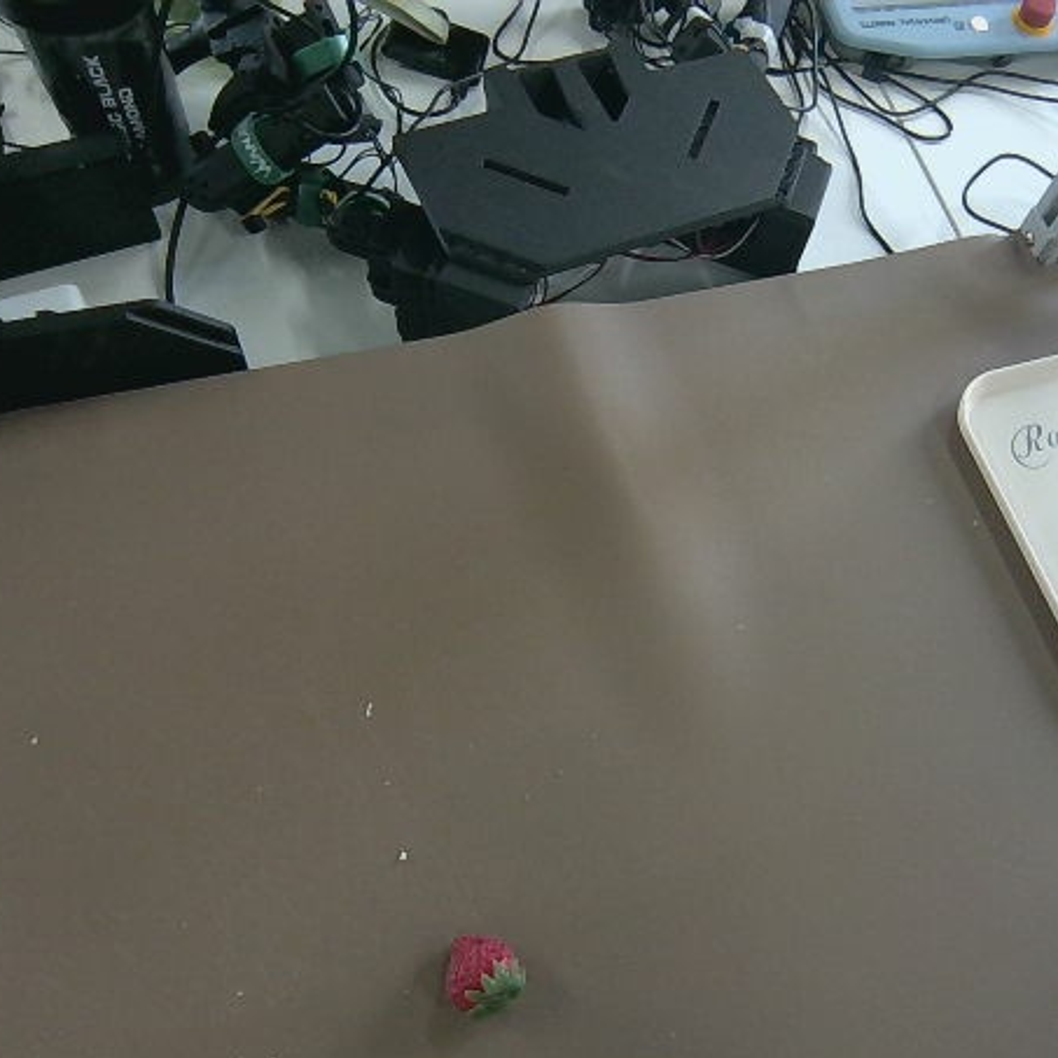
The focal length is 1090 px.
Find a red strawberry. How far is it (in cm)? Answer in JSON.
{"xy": [484, 975], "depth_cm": 45.4}
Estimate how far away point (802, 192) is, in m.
0.684
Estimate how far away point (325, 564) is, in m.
0.548
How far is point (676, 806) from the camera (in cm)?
52.6
